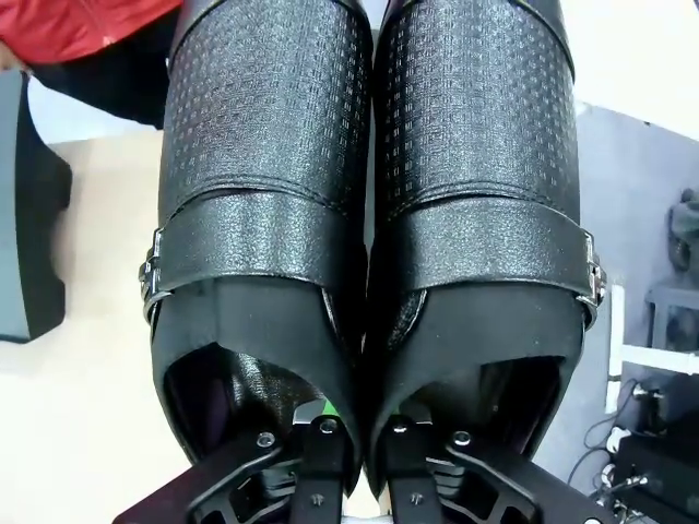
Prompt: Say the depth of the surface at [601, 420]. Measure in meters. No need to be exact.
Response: 1.21 meters.

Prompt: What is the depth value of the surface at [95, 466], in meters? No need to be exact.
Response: 0.32 meters.

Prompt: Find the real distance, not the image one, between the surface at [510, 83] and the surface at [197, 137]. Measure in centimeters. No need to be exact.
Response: 10 centimeters.

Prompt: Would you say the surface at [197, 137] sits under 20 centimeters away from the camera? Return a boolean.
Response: True

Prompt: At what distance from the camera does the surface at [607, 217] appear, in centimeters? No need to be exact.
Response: 124 centimeters.

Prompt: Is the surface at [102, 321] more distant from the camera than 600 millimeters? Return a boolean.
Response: False

